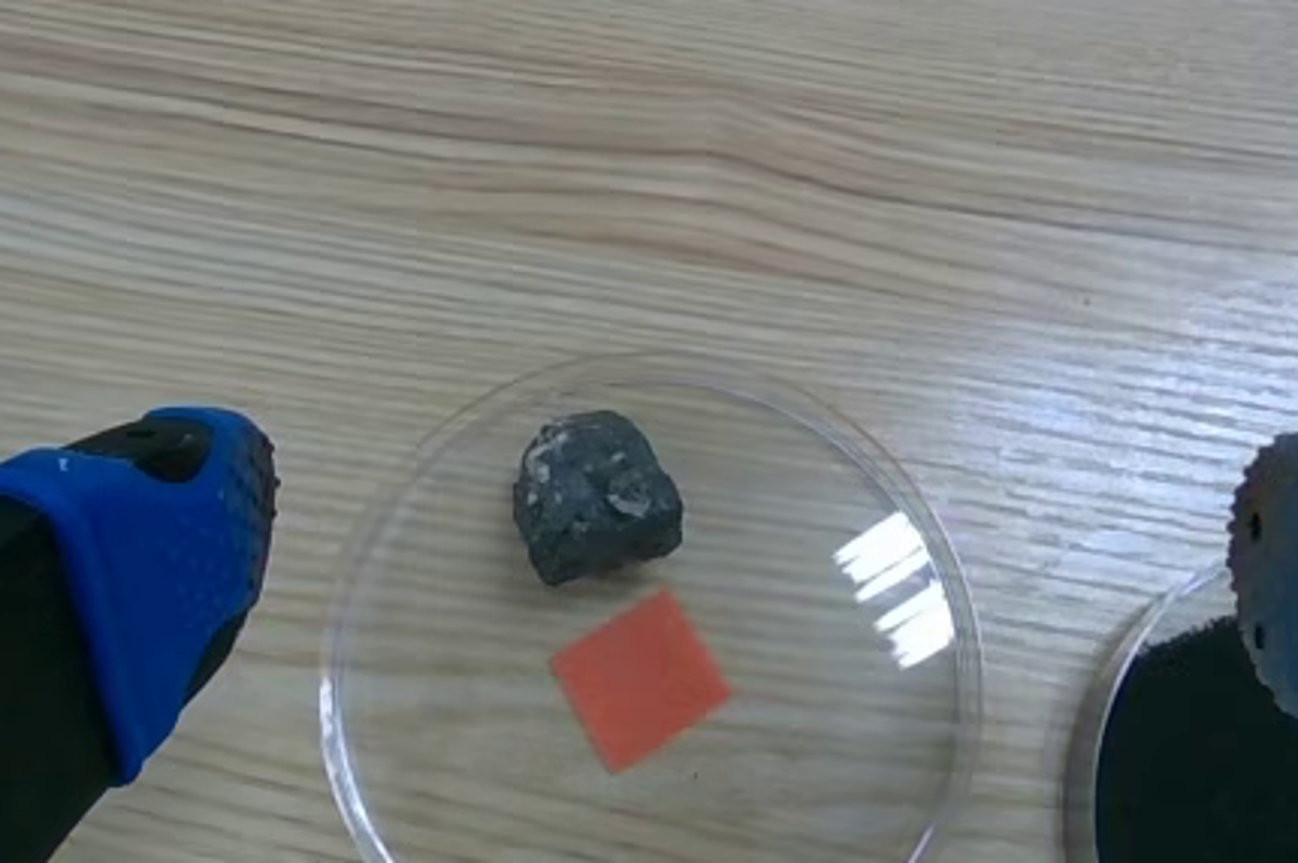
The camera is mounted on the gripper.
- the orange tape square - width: 0.8 inches.
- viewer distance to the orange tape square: 6.7 inches.
